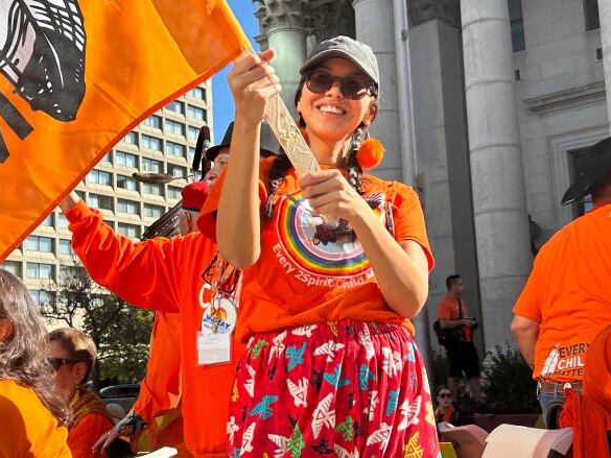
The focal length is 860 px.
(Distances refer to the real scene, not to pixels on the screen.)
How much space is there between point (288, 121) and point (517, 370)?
12.0 meters

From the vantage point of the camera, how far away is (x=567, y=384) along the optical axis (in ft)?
14.8

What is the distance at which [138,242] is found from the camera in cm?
335

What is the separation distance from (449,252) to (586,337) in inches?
605

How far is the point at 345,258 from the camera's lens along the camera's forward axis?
2.33 m

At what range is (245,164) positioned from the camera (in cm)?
211

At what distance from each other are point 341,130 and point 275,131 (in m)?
0.40

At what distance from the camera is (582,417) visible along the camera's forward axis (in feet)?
11.4

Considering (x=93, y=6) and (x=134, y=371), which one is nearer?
(x=93, y=6)

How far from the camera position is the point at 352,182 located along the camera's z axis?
2539 mm

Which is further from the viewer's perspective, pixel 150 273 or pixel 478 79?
pixel 478 79

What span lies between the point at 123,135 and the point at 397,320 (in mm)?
1077

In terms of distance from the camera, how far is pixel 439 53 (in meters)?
20.8

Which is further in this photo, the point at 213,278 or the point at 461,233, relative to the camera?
the point at 461,233

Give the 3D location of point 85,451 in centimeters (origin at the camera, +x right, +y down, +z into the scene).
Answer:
(-132, 133, 513)

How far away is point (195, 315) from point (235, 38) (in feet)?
4.18

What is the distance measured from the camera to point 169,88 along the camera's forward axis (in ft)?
8.63

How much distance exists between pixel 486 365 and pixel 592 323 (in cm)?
1013

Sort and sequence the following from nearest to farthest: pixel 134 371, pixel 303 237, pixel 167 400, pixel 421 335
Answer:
1. pixel 303 237
2. pixel 167 400
3. pixel 421 335
4. pixel 134 371

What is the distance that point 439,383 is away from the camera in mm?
15996

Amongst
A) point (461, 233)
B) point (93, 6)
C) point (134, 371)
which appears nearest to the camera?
point (93, 6)

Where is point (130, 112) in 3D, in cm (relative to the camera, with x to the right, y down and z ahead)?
(-56, -37, 273)

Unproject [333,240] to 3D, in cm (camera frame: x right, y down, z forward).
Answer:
(8, 3, 235)
